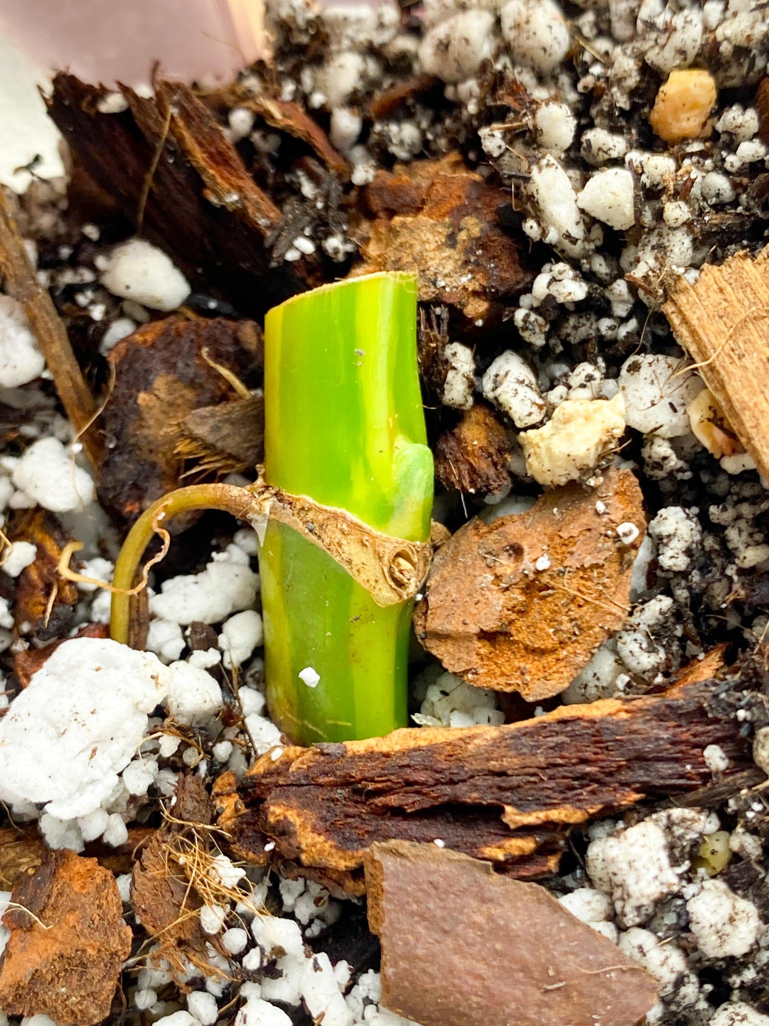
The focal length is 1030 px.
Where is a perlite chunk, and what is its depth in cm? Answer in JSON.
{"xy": [573, 439], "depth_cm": 7.3}
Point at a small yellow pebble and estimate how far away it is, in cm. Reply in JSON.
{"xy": [683, 104], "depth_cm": 7.7}
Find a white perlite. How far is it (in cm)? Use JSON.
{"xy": [633, 870], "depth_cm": 6.8}
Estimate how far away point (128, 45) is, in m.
0.089
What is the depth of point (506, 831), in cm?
7.0
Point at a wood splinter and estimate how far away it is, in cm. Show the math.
Location: (473, 785)
Edges: (223, 826), (735, 740)
Apparent size = √((735 − 223)² + (826 − 740)²) = 519 px
Actual size ≈ 3.6 cm
Depth = focal length × actual size ÷ apparent size = 1030 × 3.6 ÷ 519 = 7.1 cm
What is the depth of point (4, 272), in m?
0.082
